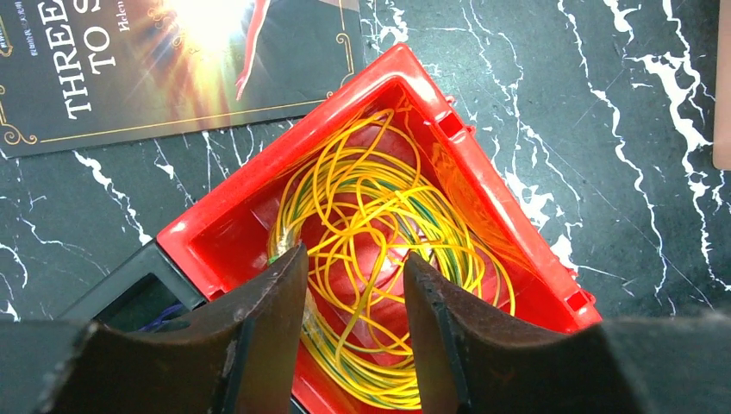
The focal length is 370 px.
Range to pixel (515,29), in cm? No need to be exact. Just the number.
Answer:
20
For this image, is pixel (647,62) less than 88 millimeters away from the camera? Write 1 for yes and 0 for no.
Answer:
0
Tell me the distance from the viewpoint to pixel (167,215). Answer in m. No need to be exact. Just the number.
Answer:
0.22
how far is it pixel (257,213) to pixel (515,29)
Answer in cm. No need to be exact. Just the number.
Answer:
18
